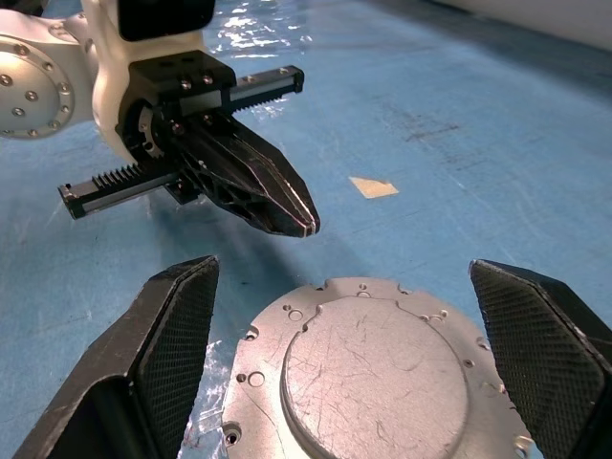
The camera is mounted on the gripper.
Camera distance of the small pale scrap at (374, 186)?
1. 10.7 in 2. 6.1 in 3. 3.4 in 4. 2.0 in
1
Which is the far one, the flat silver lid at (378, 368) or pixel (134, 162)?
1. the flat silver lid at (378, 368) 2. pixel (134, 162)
2
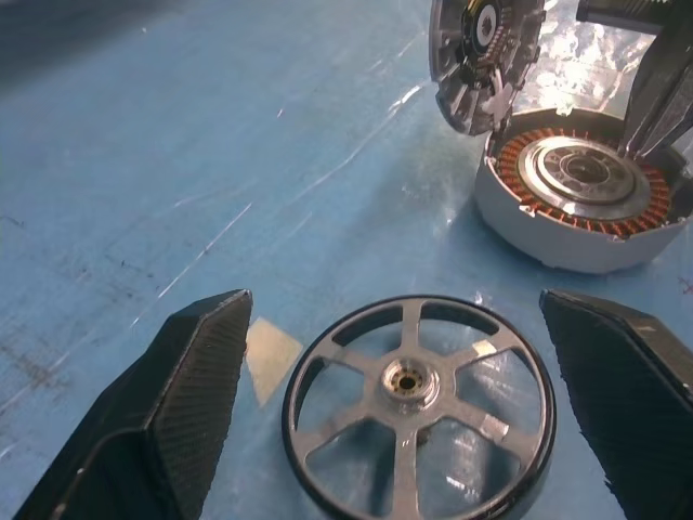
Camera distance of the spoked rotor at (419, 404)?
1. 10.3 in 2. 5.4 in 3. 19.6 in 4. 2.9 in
2
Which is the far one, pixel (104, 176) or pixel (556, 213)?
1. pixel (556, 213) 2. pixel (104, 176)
2
